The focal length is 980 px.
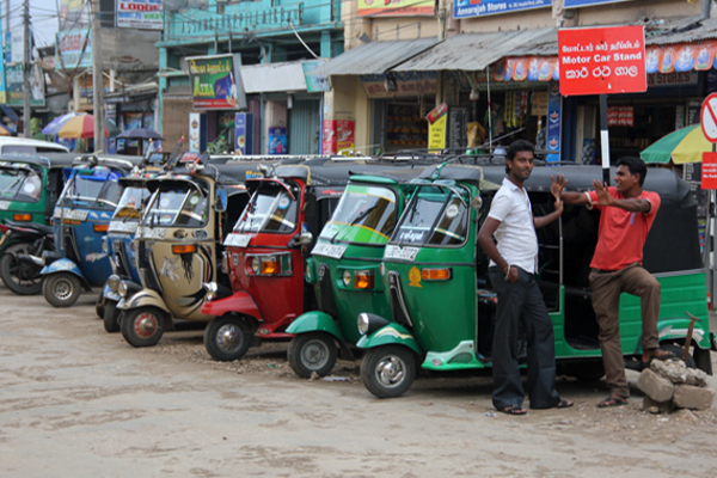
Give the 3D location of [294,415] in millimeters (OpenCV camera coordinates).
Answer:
(-484, 1334, 7383)

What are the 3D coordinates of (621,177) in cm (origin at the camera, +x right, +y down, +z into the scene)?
(209, -49, 775)

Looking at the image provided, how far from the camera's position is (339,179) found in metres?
10.8

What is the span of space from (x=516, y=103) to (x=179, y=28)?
1515cm

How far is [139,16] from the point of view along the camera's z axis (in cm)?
2798

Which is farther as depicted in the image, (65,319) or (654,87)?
(654,87)

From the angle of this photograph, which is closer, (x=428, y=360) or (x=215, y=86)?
(x=428, y=360)

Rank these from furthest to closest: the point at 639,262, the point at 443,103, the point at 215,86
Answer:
the point at 215,86
the point at 443,103
the point at 639,262

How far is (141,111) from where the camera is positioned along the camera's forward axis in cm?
3469

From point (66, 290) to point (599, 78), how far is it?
29.1 ft

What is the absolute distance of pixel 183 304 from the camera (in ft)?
35.9

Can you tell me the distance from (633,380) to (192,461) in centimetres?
477

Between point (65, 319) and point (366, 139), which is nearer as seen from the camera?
point (65, 319)

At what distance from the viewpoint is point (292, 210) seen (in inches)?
393

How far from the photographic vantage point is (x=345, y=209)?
916 cm

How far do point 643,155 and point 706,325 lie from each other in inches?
233

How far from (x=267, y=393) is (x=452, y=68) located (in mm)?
10931

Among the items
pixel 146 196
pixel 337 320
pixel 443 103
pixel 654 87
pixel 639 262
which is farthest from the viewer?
pixel 443 103

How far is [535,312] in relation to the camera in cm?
768

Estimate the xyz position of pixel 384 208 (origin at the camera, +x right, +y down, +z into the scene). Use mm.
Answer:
(233, -276, 8844)

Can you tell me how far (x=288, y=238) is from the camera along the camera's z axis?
9891 millimetres

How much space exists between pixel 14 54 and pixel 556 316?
133 ft

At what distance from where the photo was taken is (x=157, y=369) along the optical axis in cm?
939
